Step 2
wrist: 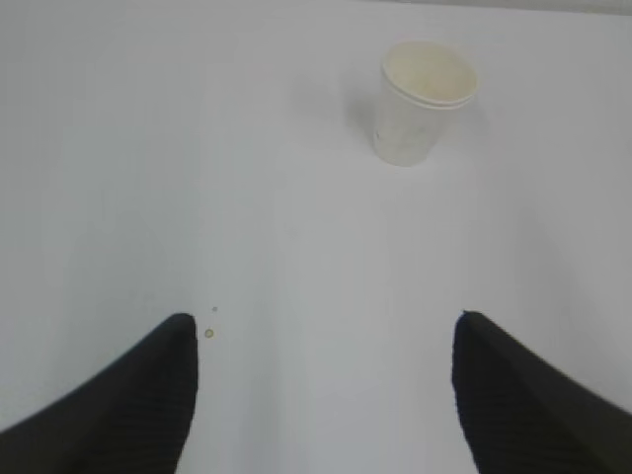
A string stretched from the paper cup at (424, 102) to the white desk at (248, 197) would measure 157 mm.
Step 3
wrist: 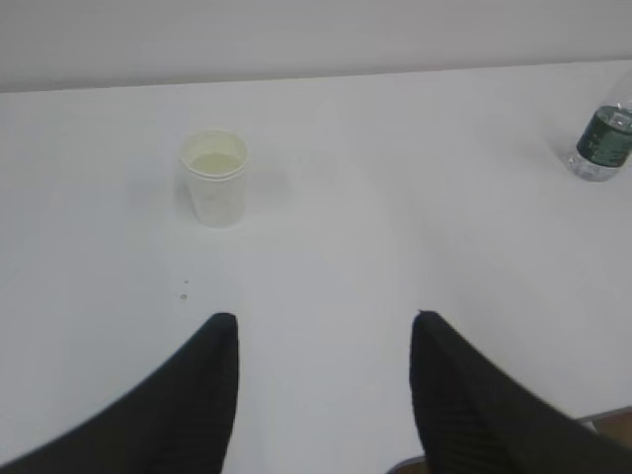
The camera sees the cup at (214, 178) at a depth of 467 mm.
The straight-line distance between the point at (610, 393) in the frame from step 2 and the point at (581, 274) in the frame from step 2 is 95 mm.
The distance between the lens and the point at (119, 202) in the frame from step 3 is 547 mm.
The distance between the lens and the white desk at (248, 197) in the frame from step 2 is 398 mm.
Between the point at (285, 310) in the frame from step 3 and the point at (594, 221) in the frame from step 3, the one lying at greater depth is the point at (594, 221) in the frame from step 3.
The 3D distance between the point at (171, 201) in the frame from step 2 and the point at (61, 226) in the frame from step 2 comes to 80 mm.
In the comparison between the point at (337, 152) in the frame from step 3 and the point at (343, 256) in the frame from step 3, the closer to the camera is the point at (343, 256) in the frame from step 3.
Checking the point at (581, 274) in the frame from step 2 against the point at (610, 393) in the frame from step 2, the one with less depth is the point at (610, 393) in the frame from step 2.
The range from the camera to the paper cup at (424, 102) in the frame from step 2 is 362 mm.
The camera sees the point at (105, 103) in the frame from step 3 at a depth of 672 mm.
